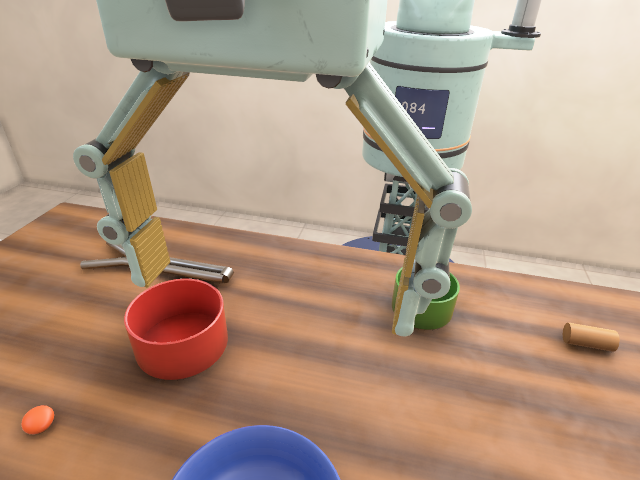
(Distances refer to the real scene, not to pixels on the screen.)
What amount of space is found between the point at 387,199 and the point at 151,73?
1.866m

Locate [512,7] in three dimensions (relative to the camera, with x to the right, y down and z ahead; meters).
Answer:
(0.691, -0.834, 1.515)

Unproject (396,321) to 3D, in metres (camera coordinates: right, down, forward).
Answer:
(0.049, 0.052, 0.269)

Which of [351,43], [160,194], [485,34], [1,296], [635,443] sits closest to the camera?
[351,43]

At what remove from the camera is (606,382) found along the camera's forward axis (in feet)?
1.472

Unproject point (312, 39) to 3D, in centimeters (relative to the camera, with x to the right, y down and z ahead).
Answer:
(-0.3, -7.9, 16.7)

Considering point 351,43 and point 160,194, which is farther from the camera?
point 160,194

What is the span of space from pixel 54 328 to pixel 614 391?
24.42 inches

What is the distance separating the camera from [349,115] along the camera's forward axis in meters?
1.864

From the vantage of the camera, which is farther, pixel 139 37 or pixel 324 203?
pixel 324 203

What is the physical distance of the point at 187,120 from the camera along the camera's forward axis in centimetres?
206.5

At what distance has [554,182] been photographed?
1.812 m

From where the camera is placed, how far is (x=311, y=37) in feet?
0.547

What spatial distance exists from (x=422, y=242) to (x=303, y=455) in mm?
210

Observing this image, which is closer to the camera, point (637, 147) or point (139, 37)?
point (139, 37)

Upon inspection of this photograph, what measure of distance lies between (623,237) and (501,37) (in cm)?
134.7

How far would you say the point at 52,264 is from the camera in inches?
23.30

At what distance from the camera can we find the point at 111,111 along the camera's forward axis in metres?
2.138

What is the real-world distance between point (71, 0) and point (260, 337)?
209.6 cm

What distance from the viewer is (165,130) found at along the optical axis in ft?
6.968

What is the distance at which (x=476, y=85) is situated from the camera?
101.8 centimetres

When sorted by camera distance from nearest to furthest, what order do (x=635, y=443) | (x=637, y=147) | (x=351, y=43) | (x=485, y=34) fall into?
1. (x=351, y=43)
2. (x=635, y=443)
3. (x=485, y=34)
4. (x=637, y=147)

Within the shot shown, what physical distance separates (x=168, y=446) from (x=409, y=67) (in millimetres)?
895
